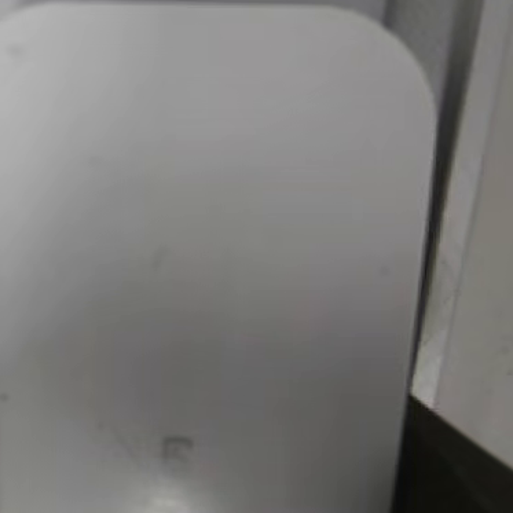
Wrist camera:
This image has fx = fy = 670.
* **sideways and up-down gripper shift to the eraser:** right 0.3 centimetres, up 3.3 centimetres
